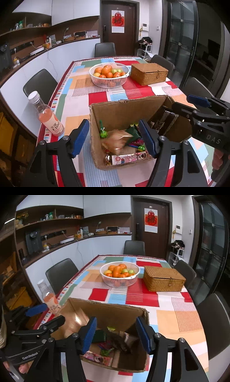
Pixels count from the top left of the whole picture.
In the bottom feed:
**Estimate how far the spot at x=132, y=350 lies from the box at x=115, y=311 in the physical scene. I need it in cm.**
Around 15.0 centimetres.

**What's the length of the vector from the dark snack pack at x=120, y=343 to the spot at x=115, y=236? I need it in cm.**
Around 188.9 centimetres.

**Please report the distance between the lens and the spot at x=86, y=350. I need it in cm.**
Around 6.5 centimetres.

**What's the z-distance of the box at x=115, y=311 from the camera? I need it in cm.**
Around 23.3 centimetres.

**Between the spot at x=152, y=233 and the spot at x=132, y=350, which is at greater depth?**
The spot at x=152, y=233.

